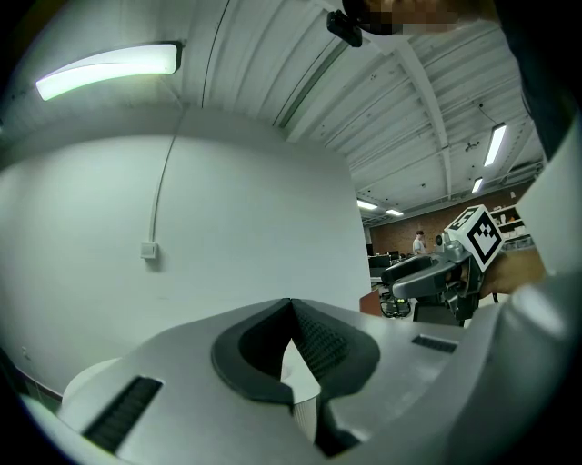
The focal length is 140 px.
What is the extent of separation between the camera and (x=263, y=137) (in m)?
1.140

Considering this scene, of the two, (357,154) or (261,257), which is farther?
(357,154)

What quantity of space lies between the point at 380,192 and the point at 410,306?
9.544 feet

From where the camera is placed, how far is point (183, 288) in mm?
628

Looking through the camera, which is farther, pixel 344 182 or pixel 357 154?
pixel 357 154

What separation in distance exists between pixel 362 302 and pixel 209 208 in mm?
1756

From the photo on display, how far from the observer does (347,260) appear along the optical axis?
138.3cm

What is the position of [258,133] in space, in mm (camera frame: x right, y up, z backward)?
(-309, 951, -1124)

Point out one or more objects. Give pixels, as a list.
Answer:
- point (292, 305)

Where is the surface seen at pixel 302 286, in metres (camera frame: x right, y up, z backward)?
(0.087, -0.423, -1.031)

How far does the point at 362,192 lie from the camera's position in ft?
10.569

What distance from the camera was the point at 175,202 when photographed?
69.1 centimetres

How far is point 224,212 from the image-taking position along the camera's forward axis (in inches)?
33.26

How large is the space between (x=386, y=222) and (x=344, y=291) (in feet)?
19.027

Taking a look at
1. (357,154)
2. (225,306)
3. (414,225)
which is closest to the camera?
(225,306)

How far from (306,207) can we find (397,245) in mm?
6111

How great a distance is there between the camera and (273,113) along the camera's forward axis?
3.653 ft

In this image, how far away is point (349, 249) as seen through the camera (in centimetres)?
142.8
